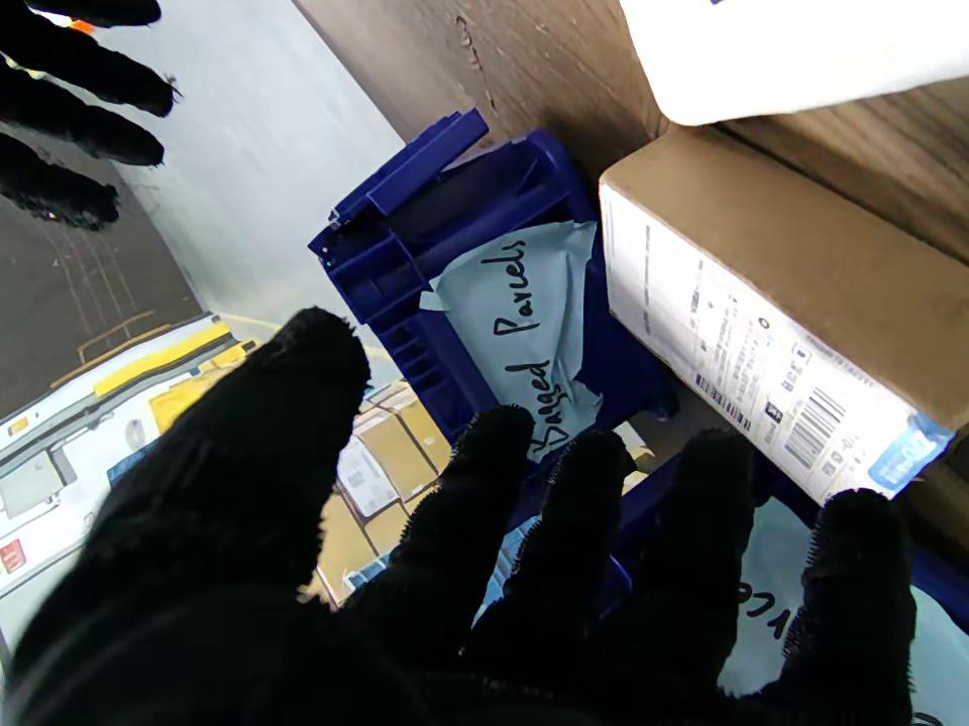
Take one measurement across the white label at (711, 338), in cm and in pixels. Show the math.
Actual span: about 12.8 cm
Endpoints: (605, 258), (904, 483)
Span in pixels = sqrt((904 - 605)^2 + (483 - 258)^2) = 374 px
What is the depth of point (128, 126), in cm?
24.1
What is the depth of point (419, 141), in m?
0.283
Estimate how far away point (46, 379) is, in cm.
60.1
